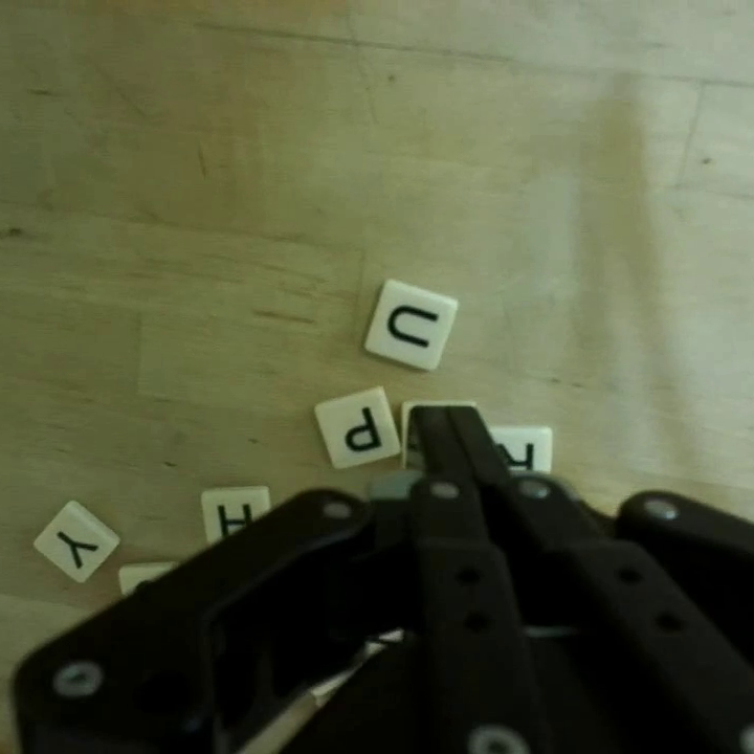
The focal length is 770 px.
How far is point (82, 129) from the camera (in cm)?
19.0
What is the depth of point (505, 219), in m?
0.184
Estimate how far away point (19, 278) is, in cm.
20.4
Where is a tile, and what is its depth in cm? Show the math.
Location: (79, 540)
Opposite edges: (52, 521), (101, 563)
Size in pixels = sqrt((101 - 52)**2 + (563 - 521)**2) = 65 px
True size ~ 1.8 cm
Distance from the camera = focal length * true size / size in pixels = 770 * 1.8 / 65 = 21.3 cm
